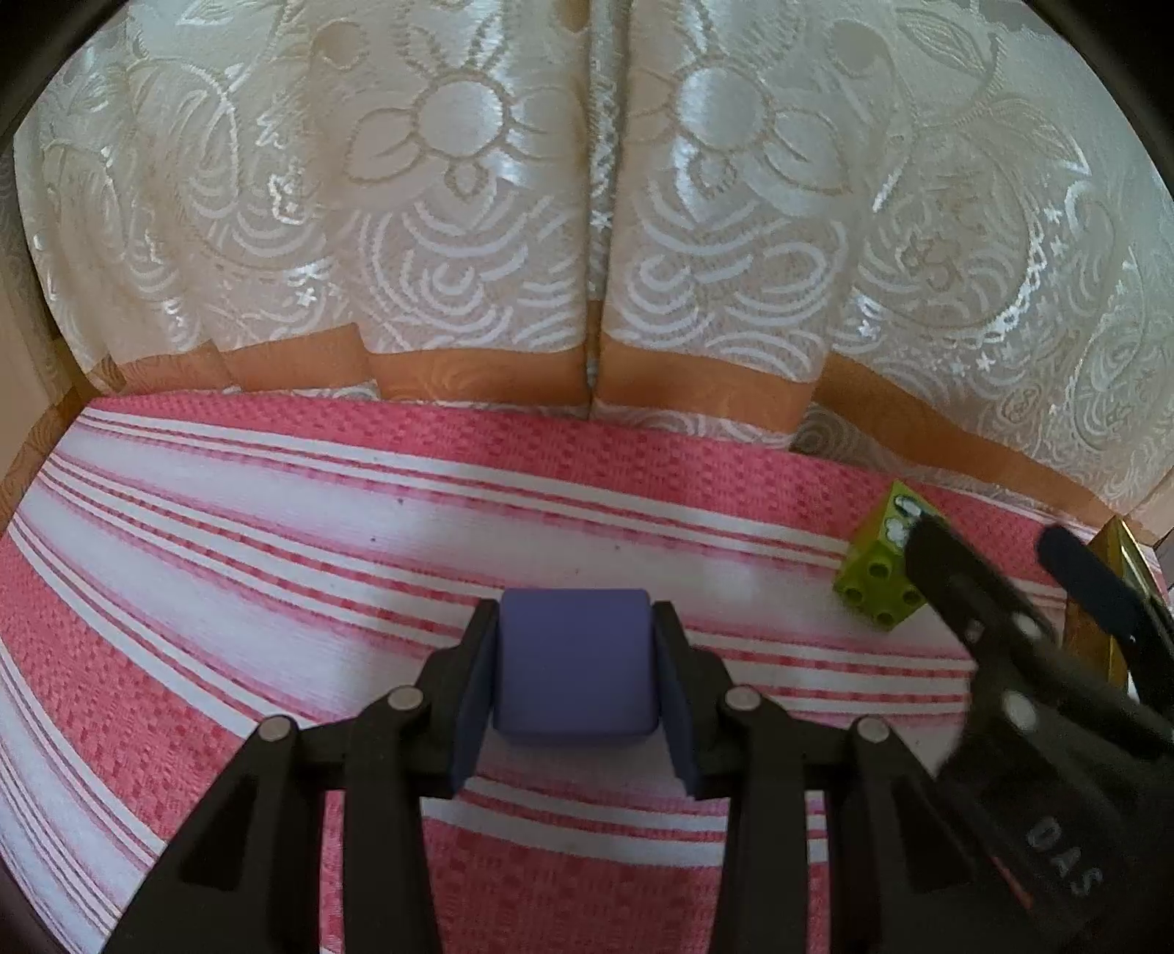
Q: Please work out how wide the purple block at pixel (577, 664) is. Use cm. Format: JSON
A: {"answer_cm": 3.8}
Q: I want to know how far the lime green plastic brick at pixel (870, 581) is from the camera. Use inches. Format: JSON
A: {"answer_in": 5.0}
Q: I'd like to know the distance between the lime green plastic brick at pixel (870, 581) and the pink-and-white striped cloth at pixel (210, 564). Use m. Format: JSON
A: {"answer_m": 0.239}
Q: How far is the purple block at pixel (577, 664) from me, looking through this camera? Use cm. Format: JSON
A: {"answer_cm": 10.2}
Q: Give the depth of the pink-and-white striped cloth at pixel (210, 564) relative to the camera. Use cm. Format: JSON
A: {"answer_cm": 12.8}
